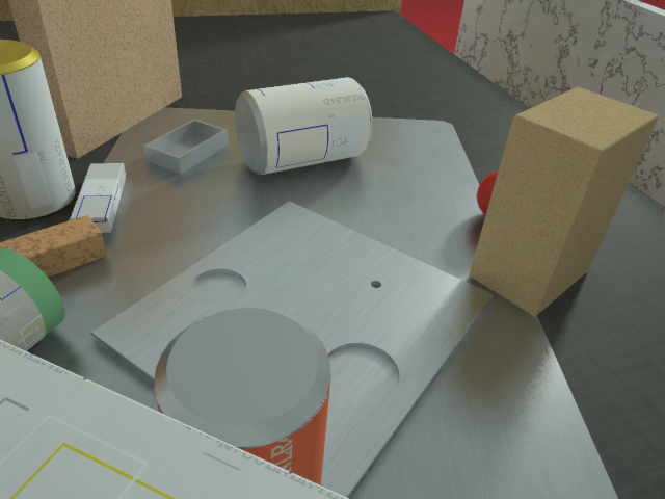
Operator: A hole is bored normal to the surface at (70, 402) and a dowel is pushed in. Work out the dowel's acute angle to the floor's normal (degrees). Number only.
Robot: 0
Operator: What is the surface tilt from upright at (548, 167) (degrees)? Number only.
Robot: 0
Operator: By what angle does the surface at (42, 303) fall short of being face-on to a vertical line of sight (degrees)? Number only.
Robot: 72
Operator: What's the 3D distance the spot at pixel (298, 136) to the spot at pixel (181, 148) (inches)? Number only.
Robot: 5.2
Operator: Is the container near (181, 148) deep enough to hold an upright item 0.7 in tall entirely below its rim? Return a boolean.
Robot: false
